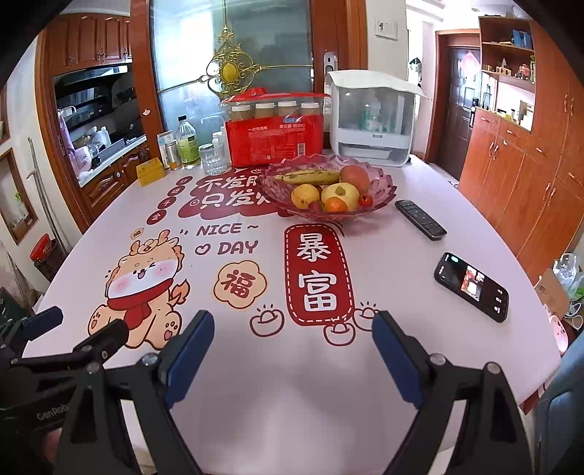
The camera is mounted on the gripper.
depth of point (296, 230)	41.3 centimetres
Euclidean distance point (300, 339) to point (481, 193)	221.0 centimetres
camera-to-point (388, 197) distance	36.2 centimetres
